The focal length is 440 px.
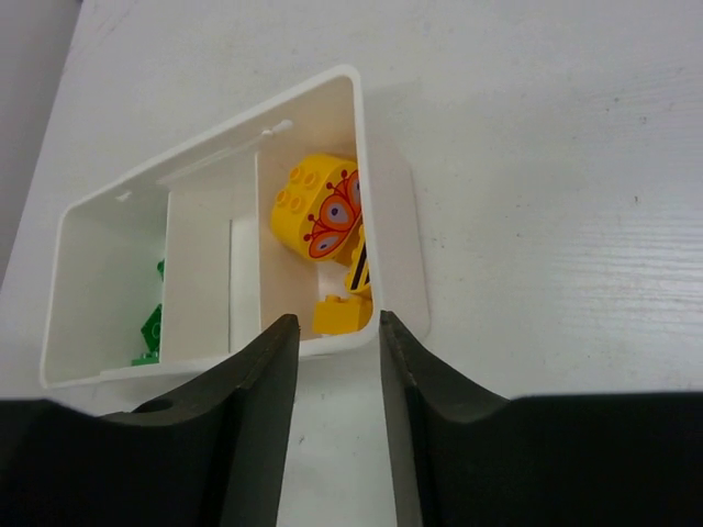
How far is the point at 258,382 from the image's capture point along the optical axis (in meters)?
0.091

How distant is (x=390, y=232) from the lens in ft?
0.699

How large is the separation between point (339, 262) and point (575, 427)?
0.248 meters

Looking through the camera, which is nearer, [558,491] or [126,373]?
[558,491]

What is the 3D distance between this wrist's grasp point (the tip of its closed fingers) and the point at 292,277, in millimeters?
133

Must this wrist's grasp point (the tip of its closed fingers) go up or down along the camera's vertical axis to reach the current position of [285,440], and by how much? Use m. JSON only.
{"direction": "down", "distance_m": 0.031}

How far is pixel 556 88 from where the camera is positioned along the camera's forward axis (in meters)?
0.252

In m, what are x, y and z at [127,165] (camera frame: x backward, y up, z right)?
(-0.483, 0.114, -0.253)

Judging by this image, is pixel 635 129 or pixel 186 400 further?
pixel 635 129

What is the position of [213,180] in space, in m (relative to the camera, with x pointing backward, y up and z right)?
(-0.305, 0.061, -0.099)

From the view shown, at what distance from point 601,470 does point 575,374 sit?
21.3 centimetres

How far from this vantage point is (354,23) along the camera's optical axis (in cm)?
34.8

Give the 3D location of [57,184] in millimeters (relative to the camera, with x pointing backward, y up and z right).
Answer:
(-562, 107, -388)

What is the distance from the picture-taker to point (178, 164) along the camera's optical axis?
0.935ft

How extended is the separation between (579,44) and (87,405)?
1.676 feet

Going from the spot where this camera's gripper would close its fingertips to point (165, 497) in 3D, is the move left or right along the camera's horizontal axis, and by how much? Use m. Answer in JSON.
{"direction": "left", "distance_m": 0.019}

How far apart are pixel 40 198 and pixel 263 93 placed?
0.399 metres

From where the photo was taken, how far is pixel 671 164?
0.704ft

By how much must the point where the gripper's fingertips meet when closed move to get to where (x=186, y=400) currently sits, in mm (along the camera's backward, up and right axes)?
(72, -5, -25)

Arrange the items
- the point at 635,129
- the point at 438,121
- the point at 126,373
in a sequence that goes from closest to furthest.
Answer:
the point at 635,129 < the point at 126,373 < the point at 438,121

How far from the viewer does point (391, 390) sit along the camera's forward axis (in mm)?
110

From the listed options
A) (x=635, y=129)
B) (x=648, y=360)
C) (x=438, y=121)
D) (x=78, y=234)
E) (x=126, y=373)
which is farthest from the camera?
(x=78, y=234)

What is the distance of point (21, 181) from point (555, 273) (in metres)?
0.762

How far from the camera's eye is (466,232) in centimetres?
26.3

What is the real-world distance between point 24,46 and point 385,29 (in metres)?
0.637

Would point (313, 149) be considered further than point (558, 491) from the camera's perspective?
Yes

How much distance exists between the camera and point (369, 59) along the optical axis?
33.1 centimetres
